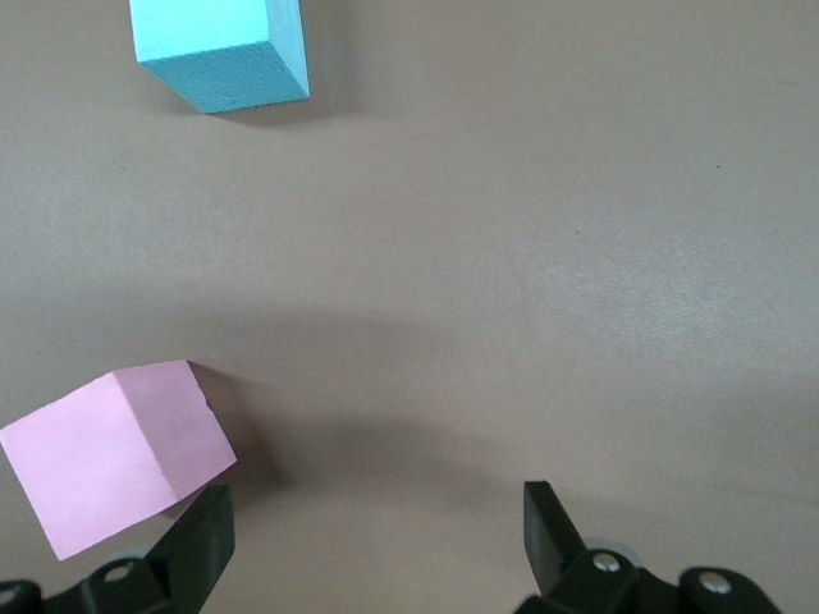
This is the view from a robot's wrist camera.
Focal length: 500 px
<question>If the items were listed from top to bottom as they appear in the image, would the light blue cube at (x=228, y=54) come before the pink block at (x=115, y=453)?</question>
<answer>yes</answer>
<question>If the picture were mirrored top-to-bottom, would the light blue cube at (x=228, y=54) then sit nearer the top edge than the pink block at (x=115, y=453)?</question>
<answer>no</answer>
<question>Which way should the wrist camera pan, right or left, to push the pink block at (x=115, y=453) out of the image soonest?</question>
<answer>right</answer>
